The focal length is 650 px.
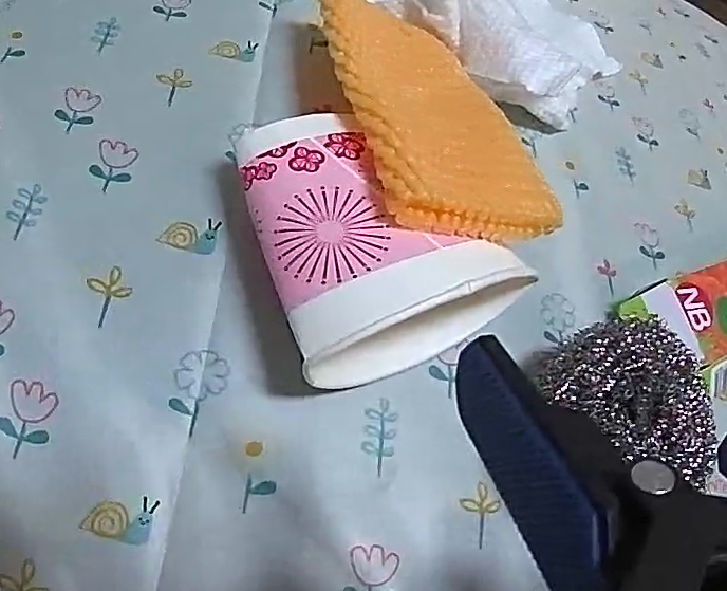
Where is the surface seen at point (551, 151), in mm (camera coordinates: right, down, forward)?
(90, -63, 292)

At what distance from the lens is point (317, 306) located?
17.8 cm

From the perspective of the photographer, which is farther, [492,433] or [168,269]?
[168,269]

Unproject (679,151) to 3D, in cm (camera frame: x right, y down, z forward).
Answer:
(18.1, -6.9, 32.9)

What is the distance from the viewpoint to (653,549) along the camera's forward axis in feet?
0.239

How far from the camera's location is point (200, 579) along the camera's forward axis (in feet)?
0.538

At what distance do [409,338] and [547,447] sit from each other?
0.409ft

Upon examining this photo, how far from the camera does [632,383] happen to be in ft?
0.622

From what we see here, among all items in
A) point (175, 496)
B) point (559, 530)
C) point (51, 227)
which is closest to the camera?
point (559, 530)

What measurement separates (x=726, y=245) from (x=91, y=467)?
0.305 m

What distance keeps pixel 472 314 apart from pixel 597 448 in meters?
0.133

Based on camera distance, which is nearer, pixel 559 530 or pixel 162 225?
pixel 559 530

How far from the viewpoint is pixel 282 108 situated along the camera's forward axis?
253 mm

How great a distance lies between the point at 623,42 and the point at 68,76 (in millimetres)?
330

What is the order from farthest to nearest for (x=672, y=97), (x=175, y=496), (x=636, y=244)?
(x=672, y=97) > (x=636, y=244) > (x=175, y=496)

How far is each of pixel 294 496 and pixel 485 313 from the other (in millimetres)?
90

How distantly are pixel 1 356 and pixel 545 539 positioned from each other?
6.16 inches

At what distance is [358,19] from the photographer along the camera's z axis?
24.1 cm

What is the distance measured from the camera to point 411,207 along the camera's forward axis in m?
0.187

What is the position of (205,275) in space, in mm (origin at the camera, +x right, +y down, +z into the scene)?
(-51, -6, 207)

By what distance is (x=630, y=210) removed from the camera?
0.290 metres

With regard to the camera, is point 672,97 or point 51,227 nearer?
point 51,227

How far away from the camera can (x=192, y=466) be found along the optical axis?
0.178 meters
